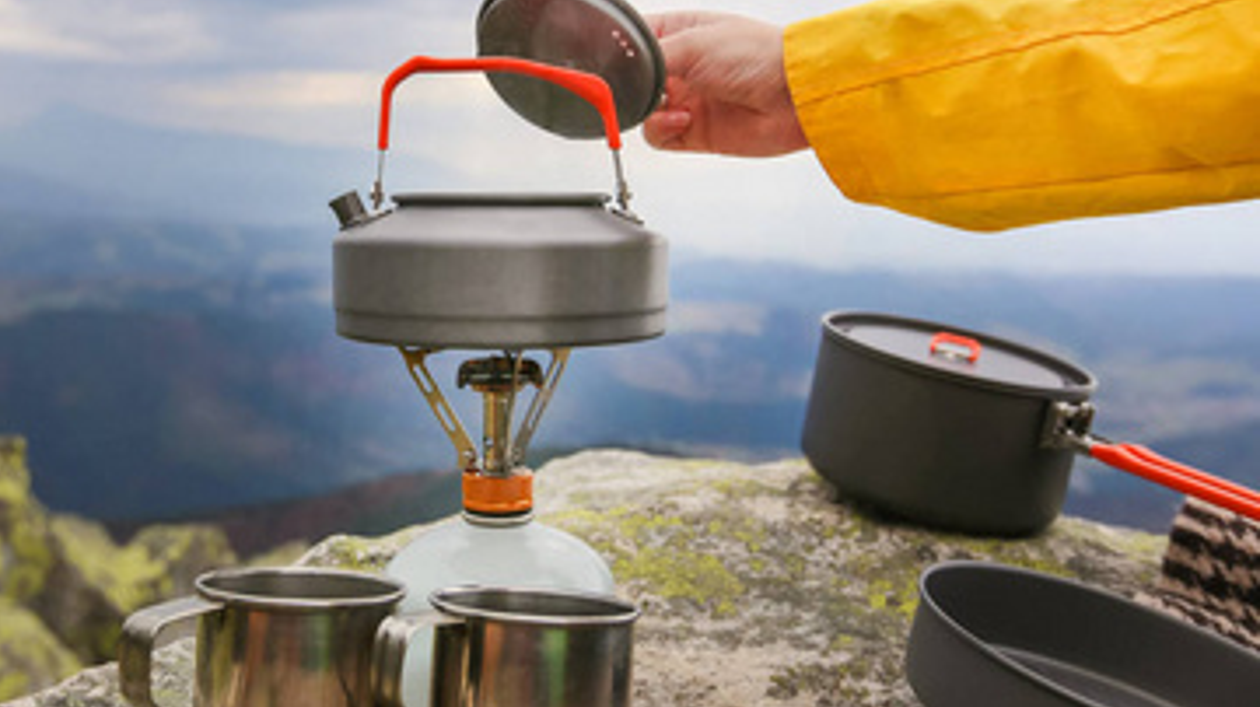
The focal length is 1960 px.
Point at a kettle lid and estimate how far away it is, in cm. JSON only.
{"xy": [575, 47], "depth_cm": 89.6}
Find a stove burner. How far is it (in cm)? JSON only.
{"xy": [498, 411], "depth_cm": 84.2}
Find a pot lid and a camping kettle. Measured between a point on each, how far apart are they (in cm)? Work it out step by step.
Pot lid: at (957, 351), depth ≈ 122.1 cm
Camping kettle: at (516, 232), depth ≈ 79.4 cm
Offset across the image ≈ 29.6 cm
Depth offset = 122.1 − 79.4 = 42.7 cm
Distance = √(offset across the image² + depth offset²) = √(29.6² + 42.7²) = 52.0 cm
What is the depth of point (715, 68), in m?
1.023
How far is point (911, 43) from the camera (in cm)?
94.8
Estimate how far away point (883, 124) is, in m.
0.966
